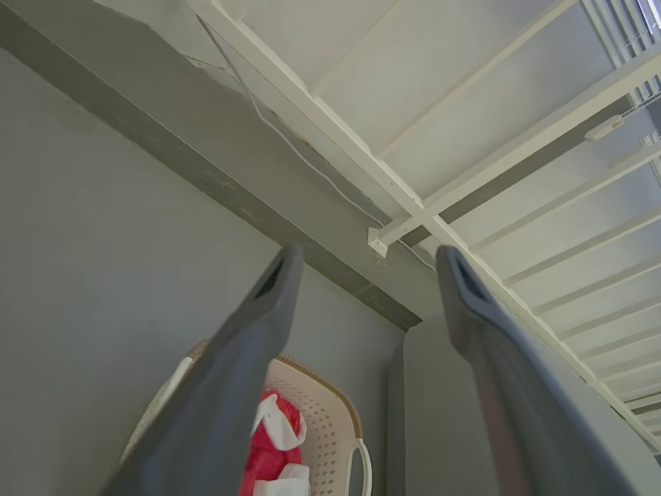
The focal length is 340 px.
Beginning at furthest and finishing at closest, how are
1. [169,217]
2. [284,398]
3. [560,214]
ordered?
[560,214] > [169,217] > [284,398]

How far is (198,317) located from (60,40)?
51.2 cm

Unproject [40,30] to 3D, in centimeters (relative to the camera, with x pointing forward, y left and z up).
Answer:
(53.3, 46.7, 34.9)

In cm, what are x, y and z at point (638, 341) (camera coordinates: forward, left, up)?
(118.2, -118.6, -36.3)

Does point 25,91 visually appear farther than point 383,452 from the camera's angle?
No

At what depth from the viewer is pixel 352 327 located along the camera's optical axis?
0.818 m

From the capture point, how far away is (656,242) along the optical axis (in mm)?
1001

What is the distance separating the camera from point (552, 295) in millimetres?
1222

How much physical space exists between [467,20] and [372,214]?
556 mm

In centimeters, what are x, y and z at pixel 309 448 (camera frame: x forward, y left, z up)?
(53.0, 3.2, -31.1)

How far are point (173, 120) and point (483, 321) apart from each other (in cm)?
71.2

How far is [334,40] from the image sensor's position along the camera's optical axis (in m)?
0.818

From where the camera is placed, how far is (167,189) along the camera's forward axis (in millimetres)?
649

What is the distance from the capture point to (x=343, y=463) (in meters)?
0.483

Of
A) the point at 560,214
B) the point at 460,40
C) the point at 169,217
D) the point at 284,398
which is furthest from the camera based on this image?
the point at 560,214

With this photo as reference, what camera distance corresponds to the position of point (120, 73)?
609mm

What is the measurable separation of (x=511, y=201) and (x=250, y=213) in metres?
0.809

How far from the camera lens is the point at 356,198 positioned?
3.295ft

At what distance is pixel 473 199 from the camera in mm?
1003

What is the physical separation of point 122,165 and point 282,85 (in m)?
0.330

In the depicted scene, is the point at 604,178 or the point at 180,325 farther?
the point at 604,178

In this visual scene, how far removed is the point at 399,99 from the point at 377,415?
79.3 cm

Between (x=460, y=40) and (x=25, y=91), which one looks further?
(x=460, y=40)
